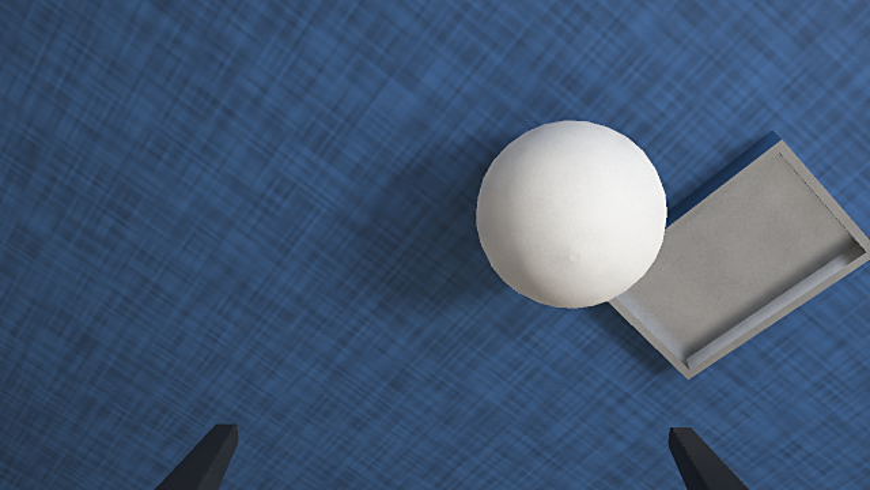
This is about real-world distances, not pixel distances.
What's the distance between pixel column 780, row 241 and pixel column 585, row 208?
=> Around 109 millimetres.
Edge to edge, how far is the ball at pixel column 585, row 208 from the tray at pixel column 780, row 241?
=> Around 10 millimetres.
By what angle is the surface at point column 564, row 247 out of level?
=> Around 9 deg.
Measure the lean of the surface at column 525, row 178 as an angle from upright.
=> Around 38 deg.
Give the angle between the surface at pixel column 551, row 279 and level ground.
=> Around 22 deg.
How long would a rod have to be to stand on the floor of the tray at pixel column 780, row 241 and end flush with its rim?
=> Around 8 millimetres.
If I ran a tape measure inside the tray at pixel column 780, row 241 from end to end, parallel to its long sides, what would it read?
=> Around 82 millimetres.
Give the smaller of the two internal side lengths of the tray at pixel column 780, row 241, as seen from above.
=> Around 55 millimetres.
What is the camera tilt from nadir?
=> Around 27 deg.
